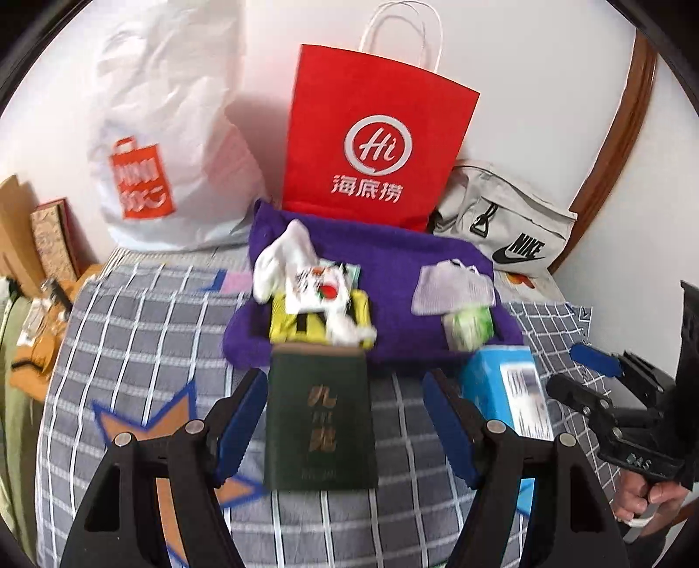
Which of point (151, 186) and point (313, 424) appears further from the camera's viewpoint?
point (151, 186)

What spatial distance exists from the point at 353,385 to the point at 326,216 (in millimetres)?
261

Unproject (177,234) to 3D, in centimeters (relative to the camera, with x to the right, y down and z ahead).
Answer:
(-20.9, -8.6, 27.9)

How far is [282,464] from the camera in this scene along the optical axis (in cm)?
15.2

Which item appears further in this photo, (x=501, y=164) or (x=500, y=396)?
(x=501, y=164)

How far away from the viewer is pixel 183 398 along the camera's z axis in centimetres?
21.2

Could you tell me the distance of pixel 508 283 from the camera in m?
0.449

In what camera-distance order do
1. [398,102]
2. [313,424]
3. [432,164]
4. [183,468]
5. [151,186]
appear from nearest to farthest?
[183,468] < [313,424] < [151,186] < [398,102] < [432,164]

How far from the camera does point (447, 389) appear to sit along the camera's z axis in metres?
0.095

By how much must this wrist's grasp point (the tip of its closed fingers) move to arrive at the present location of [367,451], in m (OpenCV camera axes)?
(0.016, 0.069, 0.038)

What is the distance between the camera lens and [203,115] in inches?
7.02

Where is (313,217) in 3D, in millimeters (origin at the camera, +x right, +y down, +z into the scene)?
(-45, -122, 365)

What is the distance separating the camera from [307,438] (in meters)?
0.166

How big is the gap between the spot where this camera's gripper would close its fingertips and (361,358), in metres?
0.088

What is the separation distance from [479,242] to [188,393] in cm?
46.7

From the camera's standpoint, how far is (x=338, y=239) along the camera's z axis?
1.253 feet

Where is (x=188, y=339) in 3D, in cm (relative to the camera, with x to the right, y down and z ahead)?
(-16.6, 3.8, 25.0)

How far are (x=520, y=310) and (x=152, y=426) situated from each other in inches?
21.21

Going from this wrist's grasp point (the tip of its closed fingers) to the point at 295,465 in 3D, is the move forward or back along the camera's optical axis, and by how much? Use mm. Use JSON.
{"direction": "forward", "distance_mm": 22}

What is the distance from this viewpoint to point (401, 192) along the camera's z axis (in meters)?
0.349

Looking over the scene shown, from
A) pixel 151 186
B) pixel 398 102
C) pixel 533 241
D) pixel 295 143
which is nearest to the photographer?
pixel 151 186

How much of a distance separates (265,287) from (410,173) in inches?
9.48

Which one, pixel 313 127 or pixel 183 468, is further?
pixel 313 127

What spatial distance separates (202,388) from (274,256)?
0.492 feet

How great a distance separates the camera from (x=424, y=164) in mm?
317

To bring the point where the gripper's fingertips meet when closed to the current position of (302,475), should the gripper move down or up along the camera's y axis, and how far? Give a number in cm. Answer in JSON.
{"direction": "down", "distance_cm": 7.8}

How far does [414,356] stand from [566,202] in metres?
0.659
